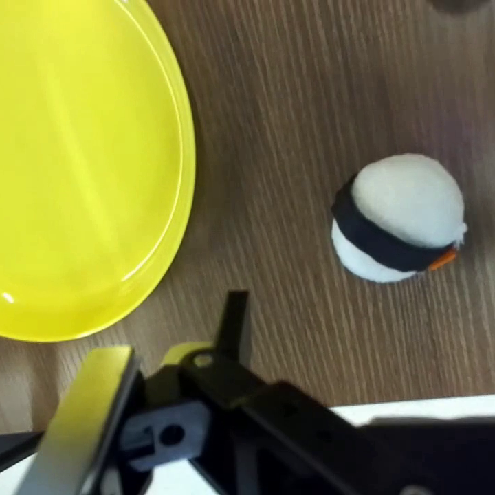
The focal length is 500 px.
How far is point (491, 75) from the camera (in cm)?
18.6
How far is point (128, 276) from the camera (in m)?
0.244
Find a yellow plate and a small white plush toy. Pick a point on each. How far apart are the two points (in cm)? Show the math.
Yellow plate: pixel (27, 129), depth ≈ 23.7 cm
Small white plush toy: pixel (397, 208), depth ≈ 17.3 cm
Difference across the image ≈ 16.7 cm
Depth difference = 23.7 - 17.3 = 6.4 cm
Straight-line distance = sqrt(difference across the image^2 + depth difference^2) = sqrt(16.7^2 + 6.4^2) = 17.9 cm
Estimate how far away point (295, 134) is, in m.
0.209
